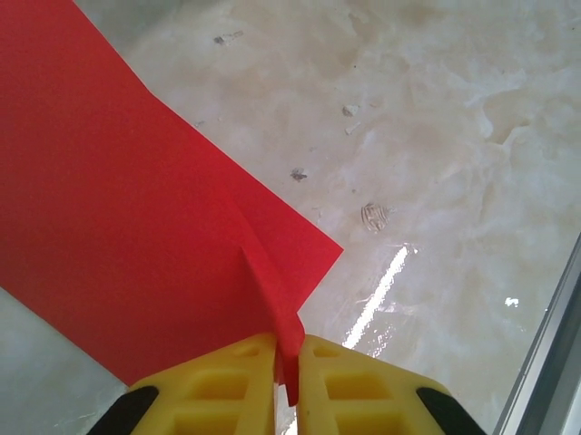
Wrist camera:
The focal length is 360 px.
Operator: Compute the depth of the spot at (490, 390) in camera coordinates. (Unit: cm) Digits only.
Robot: 16.7
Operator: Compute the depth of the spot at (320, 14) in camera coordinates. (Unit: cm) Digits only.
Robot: 19.6
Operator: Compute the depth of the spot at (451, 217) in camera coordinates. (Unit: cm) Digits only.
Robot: 18.4
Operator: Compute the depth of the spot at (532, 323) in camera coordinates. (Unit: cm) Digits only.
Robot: 18.1
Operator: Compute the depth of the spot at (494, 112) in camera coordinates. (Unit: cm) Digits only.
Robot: 20.8
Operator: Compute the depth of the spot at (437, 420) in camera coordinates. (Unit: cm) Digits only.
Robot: 5.5
